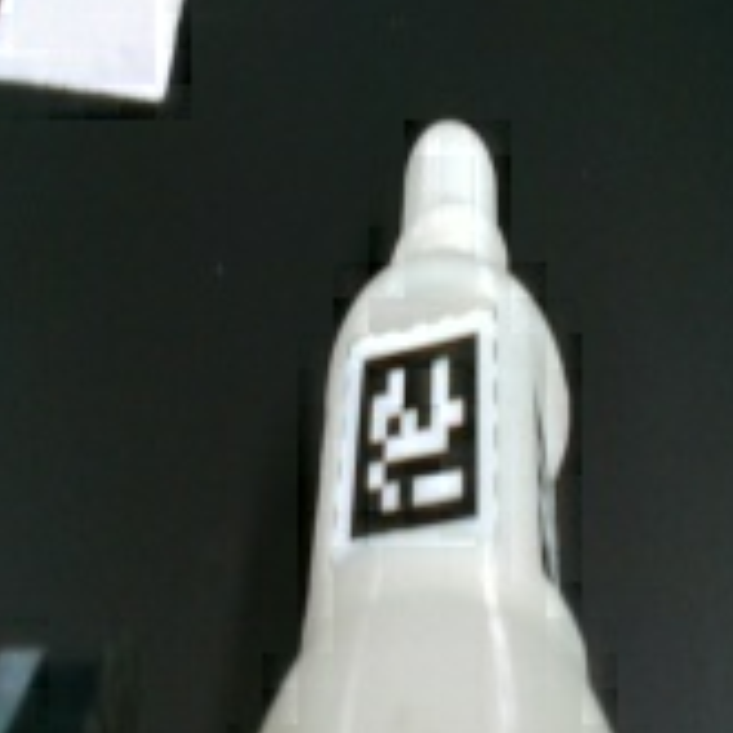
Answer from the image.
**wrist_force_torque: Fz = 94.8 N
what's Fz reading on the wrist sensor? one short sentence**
Fz is reading 94.8 N.

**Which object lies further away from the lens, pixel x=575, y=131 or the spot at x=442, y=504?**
Pixel x=575, y=131 is deeper.

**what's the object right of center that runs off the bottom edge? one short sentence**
It looks like a white bottle with a narrow, rounded tip.

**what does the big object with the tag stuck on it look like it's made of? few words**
Smooth, glossy plastic

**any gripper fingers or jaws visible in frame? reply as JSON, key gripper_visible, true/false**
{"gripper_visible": false}

